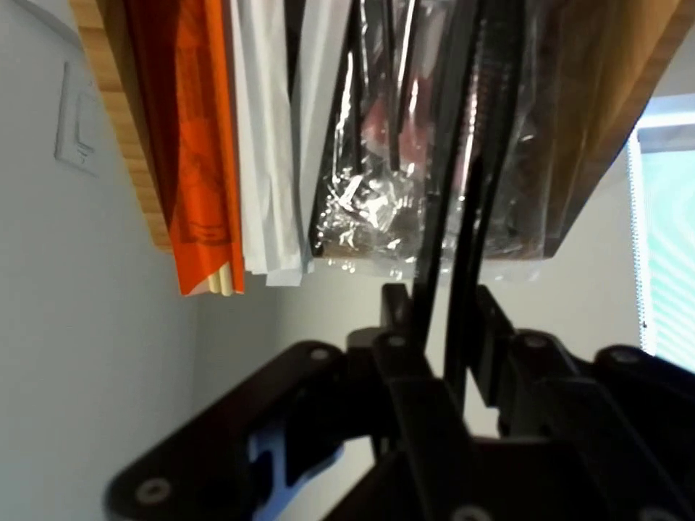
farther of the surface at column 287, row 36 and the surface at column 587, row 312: the surface at column 587, row 312
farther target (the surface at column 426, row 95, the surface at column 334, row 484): the surface at column 334, row 484
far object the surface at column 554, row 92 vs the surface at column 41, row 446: the surface at column 41, row 446
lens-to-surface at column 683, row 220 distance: 78cm
